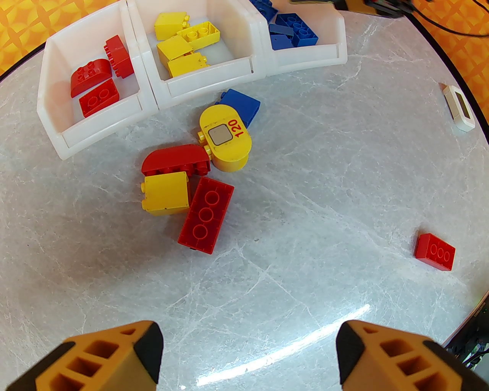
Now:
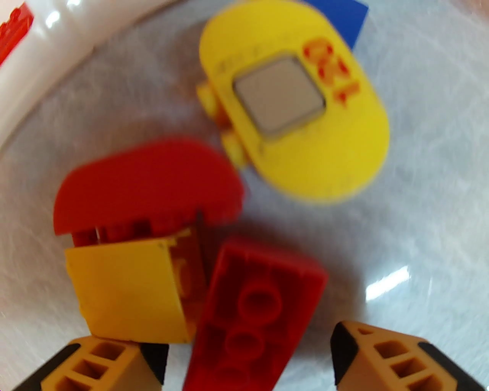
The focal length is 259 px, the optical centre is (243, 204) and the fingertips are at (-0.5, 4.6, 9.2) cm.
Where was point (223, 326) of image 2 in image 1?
[199, 206]
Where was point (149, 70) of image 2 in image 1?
[175, 124]
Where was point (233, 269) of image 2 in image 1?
[203, 185]
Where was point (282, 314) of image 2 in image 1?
[219, 203]
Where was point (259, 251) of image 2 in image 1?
[213, 180]
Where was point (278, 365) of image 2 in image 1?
[218, 225]
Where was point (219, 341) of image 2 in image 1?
[196, 213]
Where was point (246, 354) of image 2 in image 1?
[206, 219]
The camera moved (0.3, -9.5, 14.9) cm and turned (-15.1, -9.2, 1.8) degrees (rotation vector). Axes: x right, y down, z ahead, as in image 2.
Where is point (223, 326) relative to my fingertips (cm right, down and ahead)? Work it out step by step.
Match in image 1: (199, 206)
Lens distortion: small
Corrected for the turn = (199, 206) rotated by (15.1, 9.2, -1.8) degrees = (239, 137)
Disparity in y = 137 - 326 = -189 px
Pixels from centre = 137 - 204 = -67 px
Depth = (focal length * move down - pixels from centre * move ahead) / disparity = (259 * (-9.5) - (-67) * 14.9) / (-189) = (-2460.5 - (-998.3)) / (-189) = -1462.2 / (-189) = 7.7 cm
Right of the camera: about -0.6 cm
Down from the camera: about 4.0 cm
From the fingertips = (right, down, depth) - fingertips = (-0.6, 4.0, 7.7) - (-0.5, 4.6, 9.2) = (-0.1, -0.6, -1.5) cm
Between the fingers? maybe
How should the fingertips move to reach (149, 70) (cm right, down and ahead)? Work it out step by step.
Match in image 1: (175, 124)
Lens distortion: small
Corrected for the turn = (175, 124) rotated by (15.1, 9.2, -1.8) degrees = (209, 46)
Disparity in x = 209 - 149 = 60 px
Pixels from centre = 209 - 243 = -34 px
Depth = (focal length * move right - pixels from centre * move ahead) / disparity = (259 * 0.3 - (-34) * 14.9) / 60 = (77.7 - (-506.6)) / 60 = 584.3 / 60 = 9.7 cm
Right of the camera: about -4.2 cm
Down from the camera: about -6.1 cm
From the fingertips = (right, down, depth) - fingertips = (-4.2, -6.1, 9.7) - (-0.5, 4.6, 9.2) = (-3.7, -10.7, 0.5) cm
Between the fingers? no
